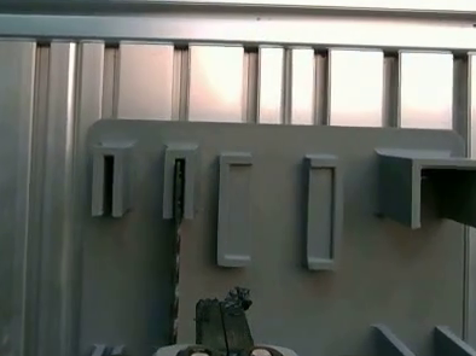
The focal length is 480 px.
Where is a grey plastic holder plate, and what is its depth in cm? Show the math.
Location: (326, 220)
Endpoints: (84, 248), (464, 263)
Size in pixels = sqrt((464 - 84)^2 + (263 - 248)^2) = 380 px
Actual size ≈ 21.1 cm
Depth = focal length * actual size / size in pixels = 480 * 21.1 / 380 = 26.7 cm
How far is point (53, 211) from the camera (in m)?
0.270
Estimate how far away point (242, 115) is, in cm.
27.1
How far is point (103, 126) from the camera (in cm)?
26.6
